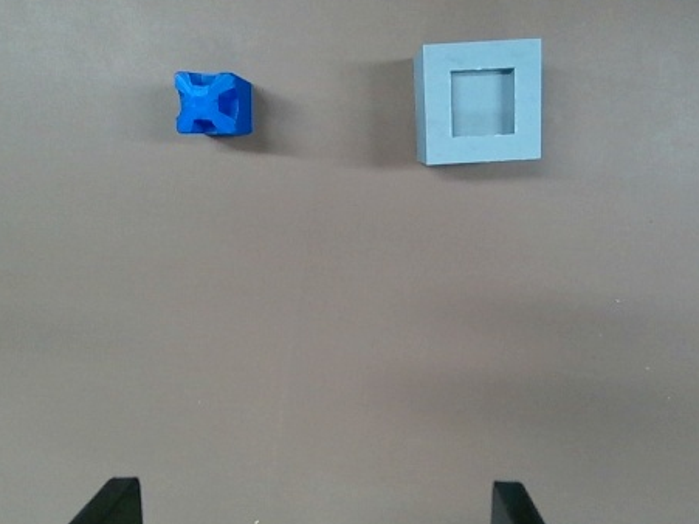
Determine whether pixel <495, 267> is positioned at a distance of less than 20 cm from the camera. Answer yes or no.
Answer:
No
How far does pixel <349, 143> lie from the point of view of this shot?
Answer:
54.1 cm
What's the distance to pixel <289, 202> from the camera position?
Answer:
55.0 cm
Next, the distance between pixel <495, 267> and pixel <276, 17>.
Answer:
29.7 cm
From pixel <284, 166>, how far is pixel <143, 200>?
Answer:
13.2 cm
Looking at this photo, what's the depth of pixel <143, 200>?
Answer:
54.9 cm
